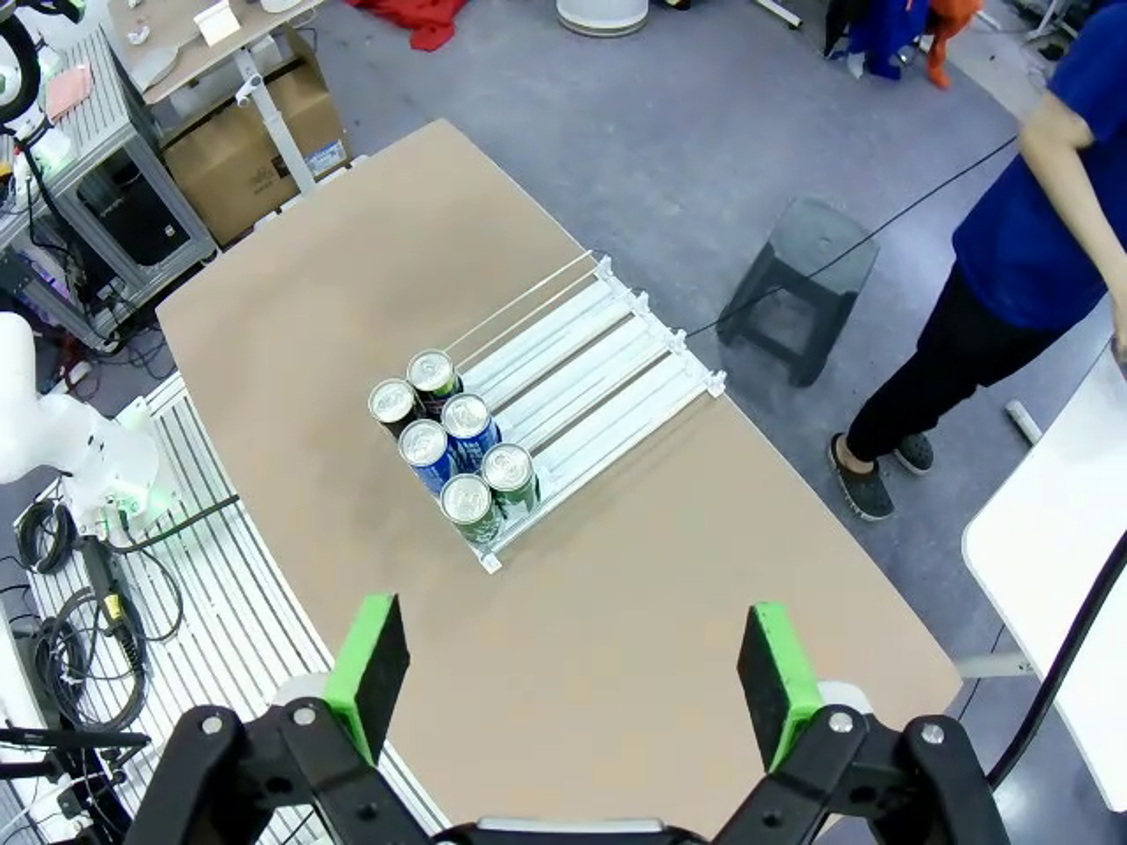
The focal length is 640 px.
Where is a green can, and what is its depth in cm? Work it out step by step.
Pixel: (506, 465)
Opposite edges: (490, 487), (533, 473)
Apparent size = sqrt((533 - 490)^2 + (487 - 473)^2) = 45 px
Real size: about 4.6 cm
Distance from the camera = focal length * real size / apparent size = 640 * 4.6 / 45 = 65.4 cm
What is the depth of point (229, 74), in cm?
179.8
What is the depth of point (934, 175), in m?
2.08
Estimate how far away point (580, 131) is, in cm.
212.5
